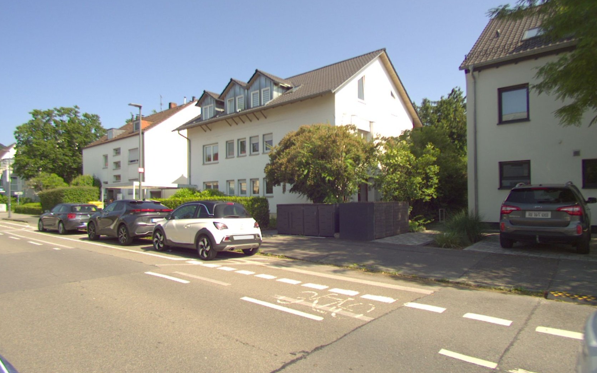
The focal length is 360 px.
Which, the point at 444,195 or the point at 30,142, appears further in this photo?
the point at 30,142

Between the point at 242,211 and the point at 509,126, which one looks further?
the point at 509,126

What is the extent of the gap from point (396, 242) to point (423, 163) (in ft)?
19.9

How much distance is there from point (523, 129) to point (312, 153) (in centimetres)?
808

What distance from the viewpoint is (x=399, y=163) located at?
49.7 ft

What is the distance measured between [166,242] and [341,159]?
639 cm

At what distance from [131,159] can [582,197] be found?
114 ft

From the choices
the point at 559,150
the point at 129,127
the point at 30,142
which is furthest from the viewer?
the point at 30,142

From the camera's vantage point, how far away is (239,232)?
9.05m

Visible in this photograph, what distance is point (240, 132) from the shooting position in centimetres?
2415

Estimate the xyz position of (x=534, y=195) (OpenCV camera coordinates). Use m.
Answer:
(5.67, 0.21, 8.77)

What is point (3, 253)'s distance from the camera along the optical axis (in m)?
8.38

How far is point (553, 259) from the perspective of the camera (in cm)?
727

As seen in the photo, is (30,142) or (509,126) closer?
(509,126)

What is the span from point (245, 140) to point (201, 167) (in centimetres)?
439

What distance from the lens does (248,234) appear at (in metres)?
9.17

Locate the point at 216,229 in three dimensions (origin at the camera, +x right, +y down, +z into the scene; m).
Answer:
(-2.02, 1.03, 8.63)

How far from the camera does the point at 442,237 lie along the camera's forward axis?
10.2 meters

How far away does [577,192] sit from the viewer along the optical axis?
8.31 metres

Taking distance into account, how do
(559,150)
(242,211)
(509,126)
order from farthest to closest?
(509,126)
(559,150)
(242,211)

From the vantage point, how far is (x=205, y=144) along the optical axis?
27028mm

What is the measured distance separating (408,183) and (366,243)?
16.4 ft

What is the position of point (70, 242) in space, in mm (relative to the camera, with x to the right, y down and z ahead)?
(-7184, 1709, 10948)
